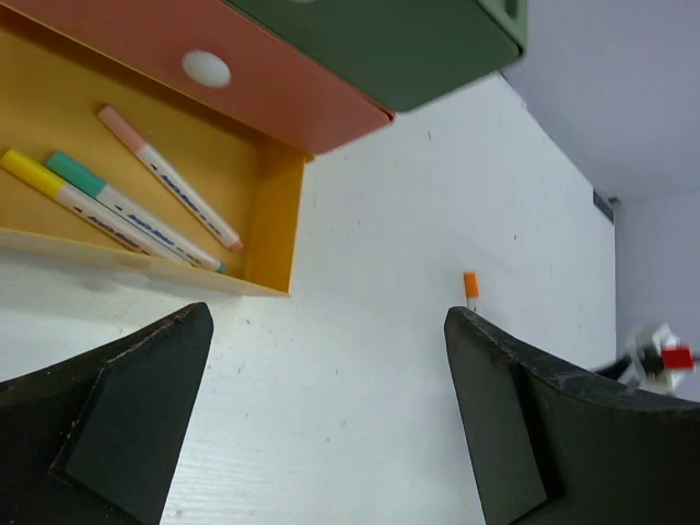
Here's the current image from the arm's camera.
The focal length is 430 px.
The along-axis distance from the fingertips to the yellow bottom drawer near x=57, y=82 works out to sixteen centimetres.
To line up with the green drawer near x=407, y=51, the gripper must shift right.
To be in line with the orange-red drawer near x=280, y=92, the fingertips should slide three centimetres to the left.
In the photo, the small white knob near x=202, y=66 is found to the left of the gripper.
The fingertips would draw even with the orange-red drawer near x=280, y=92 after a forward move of twelve centimetres.
